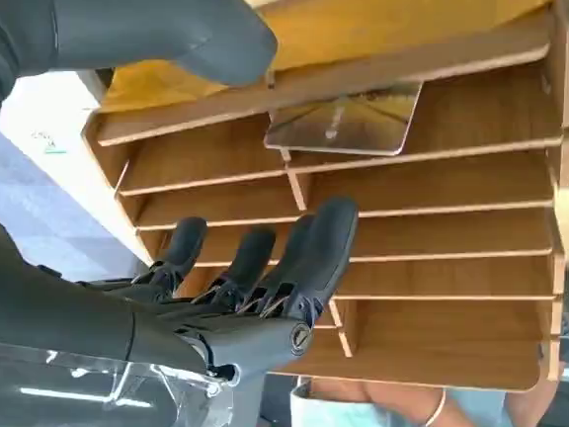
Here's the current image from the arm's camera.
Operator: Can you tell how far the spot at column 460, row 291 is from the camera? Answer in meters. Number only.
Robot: 0.223
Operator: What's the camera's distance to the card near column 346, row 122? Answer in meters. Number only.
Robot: 0.166
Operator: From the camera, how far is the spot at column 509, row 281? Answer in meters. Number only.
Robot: 0.216
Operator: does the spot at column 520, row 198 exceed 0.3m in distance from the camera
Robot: No.
